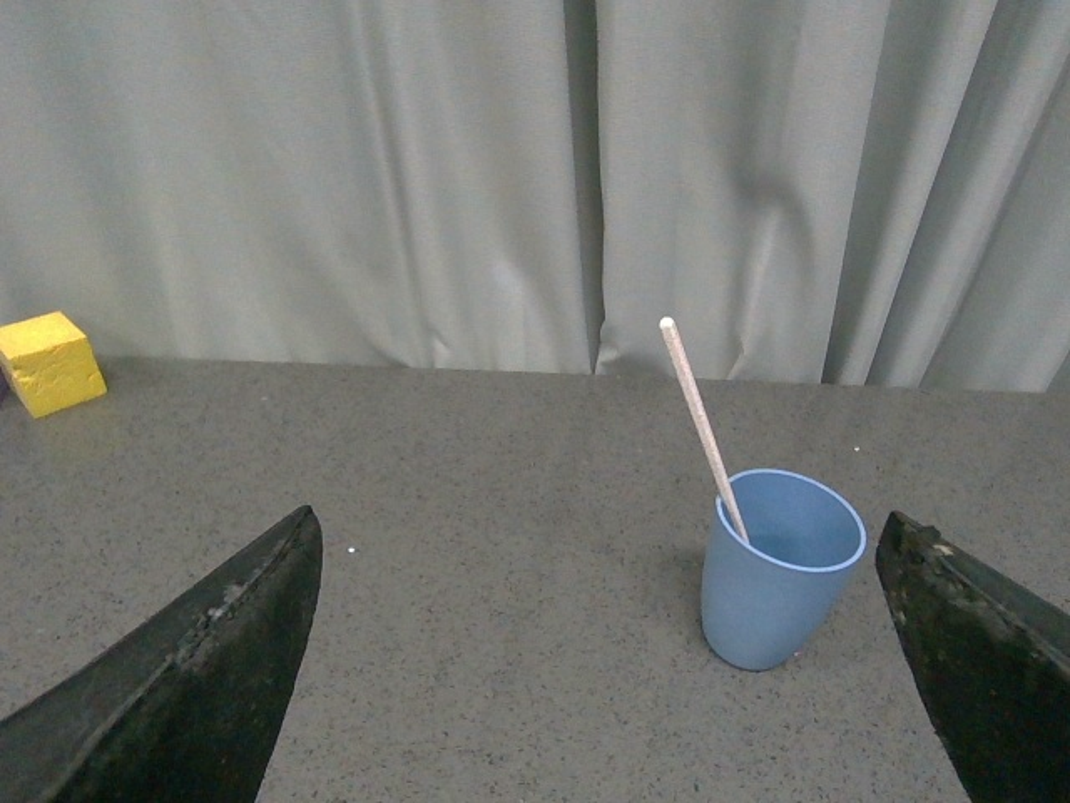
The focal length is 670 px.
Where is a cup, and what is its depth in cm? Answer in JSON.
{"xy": [779, 566], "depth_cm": 32.4}
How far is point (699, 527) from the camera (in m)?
0.50
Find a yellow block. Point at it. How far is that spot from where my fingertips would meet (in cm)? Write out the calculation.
Where the fingertips would meet: at (602, 532), depth ≈ 10.2 cm
Yellow block: at (50, 362), depth ≈ 56.1 cm
Ahead = object depth − fingertip depth = 56.1 − 10.2 = 45.9 cm
Right of the fingertips ≈ -42.1 cm
Down from the fingertips ≈ -6.0 cm
Straight-line distance = √(ahead² + right² + down²) = √(45.9² + (-42.1)² + (-6.0)²) = 62.6 cm
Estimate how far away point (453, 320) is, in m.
0.65
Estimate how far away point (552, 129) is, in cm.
54.3
